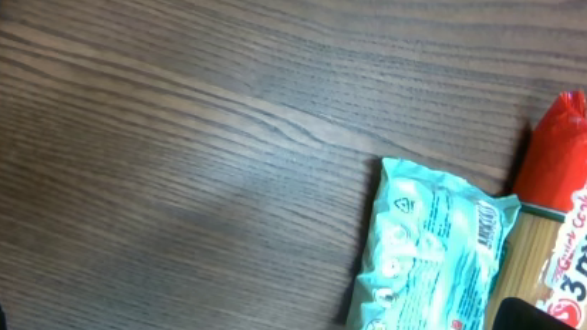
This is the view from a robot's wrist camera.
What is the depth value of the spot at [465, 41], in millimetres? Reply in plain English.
The spot at [465, 41] sits 290 millimetres from the camera.
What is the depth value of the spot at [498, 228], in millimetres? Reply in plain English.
The spot at [498, 228] sits 267 millimetres from the camera.
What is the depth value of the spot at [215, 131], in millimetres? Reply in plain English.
The spot at [215, 131] sits 260 millimetres from the camera.
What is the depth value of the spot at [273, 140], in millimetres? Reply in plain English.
The spot at [273, 140] sits 267 millimetres from the camera.
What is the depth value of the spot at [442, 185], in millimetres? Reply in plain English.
The spot at [442, 185] sits 273 millimetres from the camera.
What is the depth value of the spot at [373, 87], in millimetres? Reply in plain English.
The spot at [373, 87] sits 278 millimetres from the camera.
